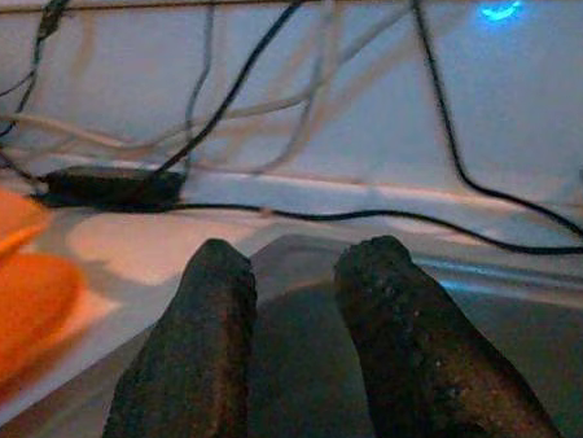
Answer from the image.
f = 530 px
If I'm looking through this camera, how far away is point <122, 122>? About 54.4 centimetres
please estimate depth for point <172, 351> About 6.7 centimetres
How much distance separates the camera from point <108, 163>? About 56.2 centimetres
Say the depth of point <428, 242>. About 43.3 centimetres
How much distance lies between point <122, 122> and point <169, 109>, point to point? About 6.4 centimetres
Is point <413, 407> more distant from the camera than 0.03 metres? Yes
